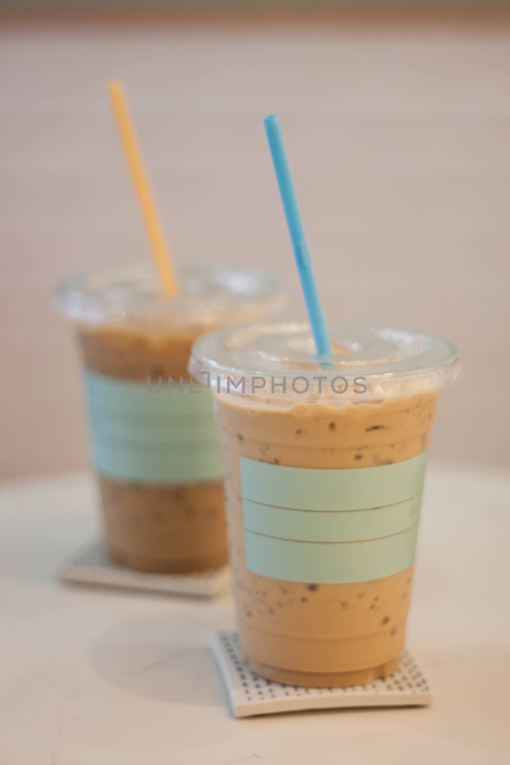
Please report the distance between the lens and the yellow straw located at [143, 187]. It's 63.0 cm away.
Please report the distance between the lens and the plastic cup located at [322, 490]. It's 49.0 cm away.
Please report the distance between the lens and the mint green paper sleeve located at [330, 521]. It's 49.3 cm away.
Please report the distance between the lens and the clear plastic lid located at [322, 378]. It's 48.0 cm away.
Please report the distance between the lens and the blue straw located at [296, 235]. It's 49.9 cm away.
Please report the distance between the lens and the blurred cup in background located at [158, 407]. It's 61.3 cm away.
